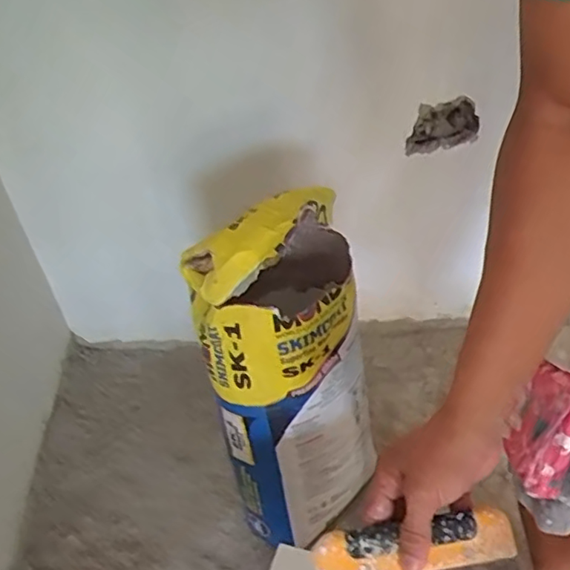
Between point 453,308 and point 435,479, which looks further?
point 453,308

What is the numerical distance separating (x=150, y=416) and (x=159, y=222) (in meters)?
0.432

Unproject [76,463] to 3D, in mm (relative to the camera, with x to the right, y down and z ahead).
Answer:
(-422, 361, 1194)

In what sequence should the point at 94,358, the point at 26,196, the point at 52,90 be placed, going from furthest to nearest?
the point at 94,358, the point at 26,196, the point at 52,90

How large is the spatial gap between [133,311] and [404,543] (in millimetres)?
1079

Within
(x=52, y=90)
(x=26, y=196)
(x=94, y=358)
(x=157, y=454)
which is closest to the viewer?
(x=52, y=90)

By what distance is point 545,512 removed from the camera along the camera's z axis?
58.4 centimetres

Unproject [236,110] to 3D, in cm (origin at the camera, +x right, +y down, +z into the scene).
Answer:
(-8.1, -29.2, 98.5)

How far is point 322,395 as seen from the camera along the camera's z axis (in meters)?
0.840

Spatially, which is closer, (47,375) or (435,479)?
(435,479)

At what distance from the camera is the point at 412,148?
1.128m

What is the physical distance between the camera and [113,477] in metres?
1.210

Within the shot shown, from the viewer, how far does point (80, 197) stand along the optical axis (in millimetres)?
960

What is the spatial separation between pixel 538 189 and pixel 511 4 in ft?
2.752

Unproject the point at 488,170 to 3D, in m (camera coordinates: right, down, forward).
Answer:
(0.386, -0.218, 1.118)

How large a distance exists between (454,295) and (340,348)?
1.830 ft

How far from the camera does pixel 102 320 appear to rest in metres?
1.329

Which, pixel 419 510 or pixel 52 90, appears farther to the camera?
pixel 52 90

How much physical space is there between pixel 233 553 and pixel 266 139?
2.423 ft

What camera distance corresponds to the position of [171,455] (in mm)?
1217

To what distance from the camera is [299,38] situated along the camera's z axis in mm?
985

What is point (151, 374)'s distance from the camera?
55.37 inches

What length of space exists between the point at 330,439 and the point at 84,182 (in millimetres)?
561
